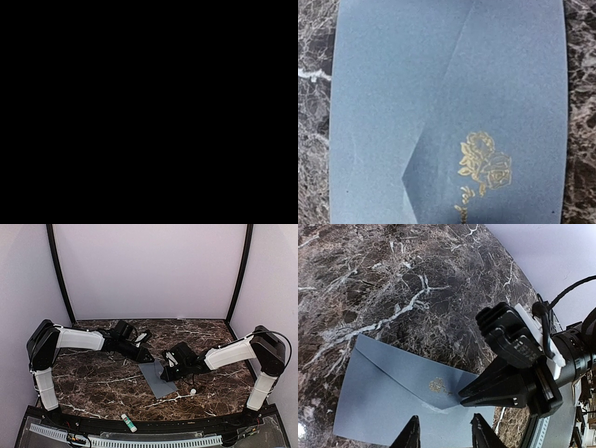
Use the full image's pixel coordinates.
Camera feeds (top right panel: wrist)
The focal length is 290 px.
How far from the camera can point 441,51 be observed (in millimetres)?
115

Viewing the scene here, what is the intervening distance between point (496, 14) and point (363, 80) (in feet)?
0.221

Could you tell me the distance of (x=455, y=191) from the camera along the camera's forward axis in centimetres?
10.9

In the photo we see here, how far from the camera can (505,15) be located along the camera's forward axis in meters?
0.106

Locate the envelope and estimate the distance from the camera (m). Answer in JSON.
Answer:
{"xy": [447, 51], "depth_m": 0.114}

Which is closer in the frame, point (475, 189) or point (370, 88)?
point (475, 189)

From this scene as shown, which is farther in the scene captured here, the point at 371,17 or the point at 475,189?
the point at 371,17

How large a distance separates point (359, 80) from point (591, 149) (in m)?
0.104

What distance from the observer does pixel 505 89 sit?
104 mm

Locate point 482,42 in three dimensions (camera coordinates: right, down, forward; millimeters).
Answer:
(14, -27, 109)

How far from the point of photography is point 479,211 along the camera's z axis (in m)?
0.105

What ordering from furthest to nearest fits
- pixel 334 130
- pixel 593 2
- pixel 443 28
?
pixel 334 130
pixel 443 28
pixel 593 2

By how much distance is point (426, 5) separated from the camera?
0.392ft

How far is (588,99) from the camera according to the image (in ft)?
0.307

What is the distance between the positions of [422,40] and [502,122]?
4.8 centimetres

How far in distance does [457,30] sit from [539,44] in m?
0.033

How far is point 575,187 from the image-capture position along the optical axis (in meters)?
0.094

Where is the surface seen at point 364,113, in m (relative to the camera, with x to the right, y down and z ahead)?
(-0.038, 0.001, 0.129)

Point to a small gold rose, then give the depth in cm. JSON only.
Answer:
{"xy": [482, 164], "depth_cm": 10.6}
